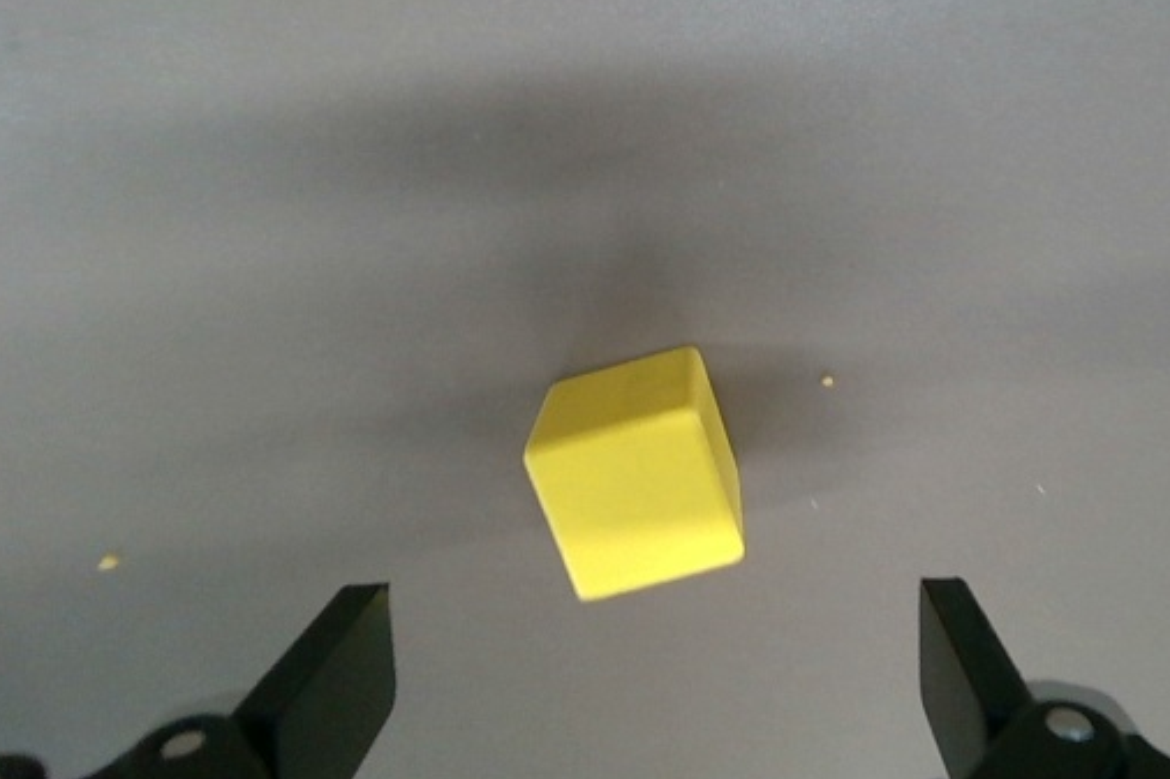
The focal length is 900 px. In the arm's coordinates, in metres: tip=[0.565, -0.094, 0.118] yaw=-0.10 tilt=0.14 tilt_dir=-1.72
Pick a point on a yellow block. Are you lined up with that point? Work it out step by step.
Yellow block: at (630, 463)
Where the gripper would land: (673, 428)
Error right in the image: about -0.012 m
Error up in the image: about -0.010 m
Image right, in the arm's axes = (cos(yaw), sin(yaw)) = (cos(-0.10), sin(-0.10)) = (0.995, -0.100)
Image up, in the arm's axes = (-sin(yaw), cos(yaw)) = (0.100, 0.995)
Move = error right * image right + error up * image up = -0.012 * (0.995, -0.100) + (-0.010) * (0.100, 0.995) = (-0.013, -0.009) m
Target = tip + move = (0.565, -0.094) + (-0.013, -0.009) = (0.552, -0.103) m
Length of the move = sqrt((-0.013)^2 + (-0.009)^2) = 0.016 m
Lined up (within 0.02 m)? 0.016 < 0.02, so yes
